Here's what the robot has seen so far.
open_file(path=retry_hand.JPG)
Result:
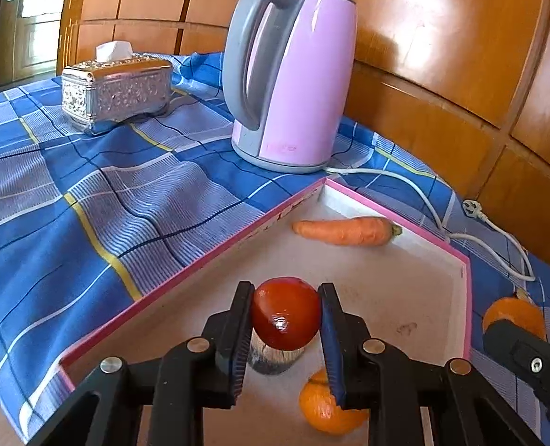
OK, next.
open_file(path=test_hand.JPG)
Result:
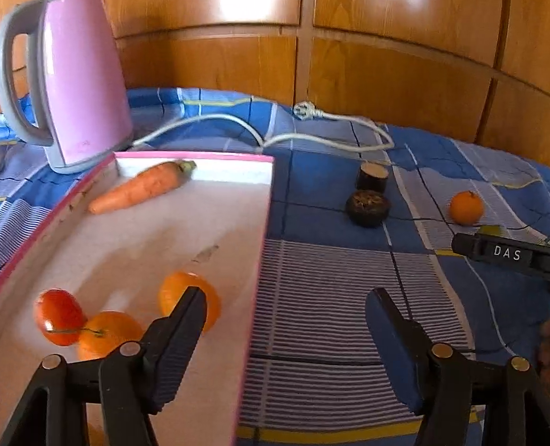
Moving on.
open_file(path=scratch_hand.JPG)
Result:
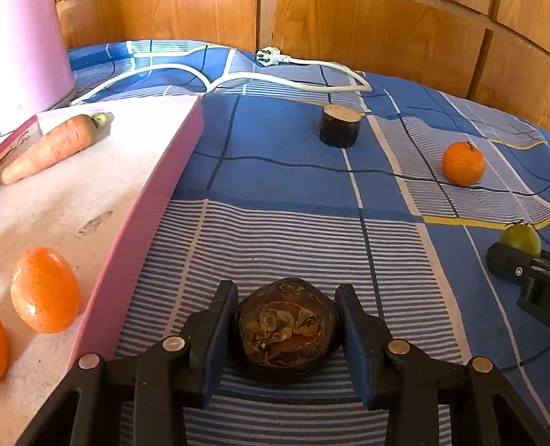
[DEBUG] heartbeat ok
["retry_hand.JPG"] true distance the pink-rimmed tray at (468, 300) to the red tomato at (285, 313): 20 centimeters.
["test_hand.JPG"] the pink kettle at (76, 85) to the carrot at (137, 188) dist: 17 centimeters.
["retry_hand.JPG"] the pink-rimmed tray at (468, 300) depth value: 21 centimeters.
